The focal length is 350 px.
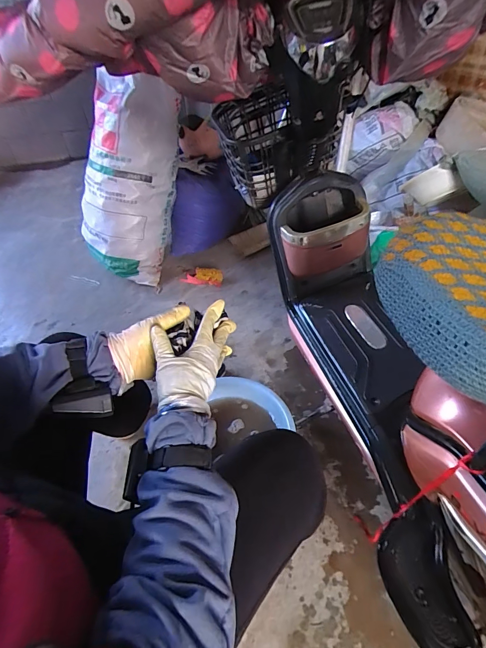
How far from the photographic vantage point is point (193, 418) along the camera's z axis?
0.400m

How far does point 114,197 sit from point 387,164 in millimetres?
1106

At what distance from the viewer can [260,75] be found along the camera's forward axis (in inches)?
25.97

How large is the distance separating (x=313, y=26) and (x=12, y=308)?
4.810 feet

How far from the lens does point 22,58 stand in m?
0.552

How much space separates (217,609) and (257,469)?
213 millimetres

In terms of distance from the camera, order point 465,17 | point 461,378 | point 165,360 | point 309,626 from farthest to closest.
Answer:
point 309,626
point 465,17
point 165,360
point 461,378

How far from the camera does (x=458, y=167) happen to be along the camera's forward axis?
1042 mm

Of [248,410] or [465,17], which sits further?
[248,410]

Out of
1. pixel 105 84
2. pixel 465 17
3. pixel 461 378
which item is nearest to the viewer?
pixel 461 378

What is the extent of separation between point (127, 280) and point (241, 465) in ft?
3.852

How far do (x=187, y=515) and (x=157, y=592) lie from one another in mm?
65

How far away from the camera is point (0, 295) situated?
1.527m

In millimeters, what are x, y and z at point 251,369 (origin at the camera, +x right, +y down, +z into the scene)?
(29, 153, 1166)

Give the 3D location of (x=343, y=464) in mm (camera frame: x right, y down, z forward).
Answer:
(265, 372, 925)

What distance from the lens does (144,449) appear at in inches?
16.28

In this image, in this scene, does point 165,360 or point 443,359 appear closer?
point 443,359

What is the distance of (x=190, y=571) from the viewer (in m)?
0.300

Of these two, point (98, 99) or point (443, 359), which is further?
point (98, 99)

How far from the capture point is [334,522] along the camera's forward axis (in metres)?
0.826

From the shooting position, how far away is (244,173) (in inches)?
34.76

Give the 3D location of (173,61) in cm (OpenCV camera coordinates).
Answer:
(-11.2, -42.2, 56.3)

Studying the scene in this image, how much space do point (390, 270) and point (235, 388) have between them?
0.624 meters
